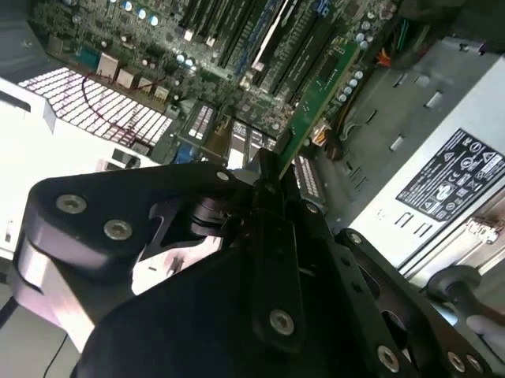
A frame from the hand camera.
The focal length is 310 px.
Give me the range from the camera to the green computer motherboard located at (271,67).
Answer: About 12.8 inches from the camera.
